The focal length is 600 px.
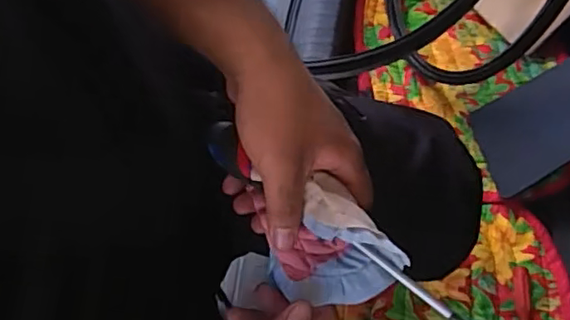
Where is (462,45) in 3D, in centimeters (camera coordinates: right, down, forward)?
(32.6, -21.1, 110.2)

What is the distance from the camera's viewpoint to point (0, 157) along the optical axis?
1.510 ft

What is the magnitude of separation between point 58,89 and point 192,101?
10.3 centimetres

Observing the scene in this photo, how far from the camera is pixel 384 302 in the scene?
2.758ft

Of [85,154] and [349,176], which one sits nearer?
[349,176]

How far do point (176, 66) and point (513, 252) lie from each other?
636 mm

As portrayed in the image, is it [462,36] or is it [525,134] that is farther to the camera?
[462,36]

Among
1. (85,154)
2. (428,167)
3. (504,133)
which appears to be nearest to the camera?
(85,154)

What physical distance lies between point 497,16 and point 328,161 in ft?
2.829

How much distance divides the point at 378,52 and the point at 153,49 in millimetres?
519

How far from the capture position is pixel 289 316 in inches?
14.66

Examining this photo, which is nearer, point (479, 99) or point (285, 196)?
point (285, 196)

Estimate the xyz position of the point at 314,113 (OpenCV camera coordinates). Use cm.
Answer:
(1.9, -2.9, 37.9)

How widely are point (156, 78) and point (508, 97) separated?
70.6 cm

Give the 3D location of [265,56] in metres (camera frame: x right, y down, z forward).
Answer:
(-0.012, -0.065, 0.374)

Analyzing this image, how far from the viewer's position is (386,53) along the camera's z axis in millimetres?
907

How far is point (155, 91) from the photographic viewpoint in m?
0.470

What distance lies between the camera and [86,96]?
0.465 meters

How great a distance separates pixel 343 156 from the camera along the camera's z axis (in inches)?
15.41

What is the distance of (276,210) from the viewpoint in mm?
376

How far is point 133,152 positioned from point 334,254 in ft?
0.616

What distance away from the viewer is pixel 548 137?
3.075ft

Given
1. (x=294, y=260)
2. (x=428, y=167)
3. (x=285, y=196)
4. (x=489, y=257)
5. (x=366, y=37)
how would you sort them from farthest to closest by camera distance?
1. (x=366, y=37)
2. (x=489, y=257)
3. (x=428, y=167)
4. (x=294, y=260)
5. (x=285, y=196)
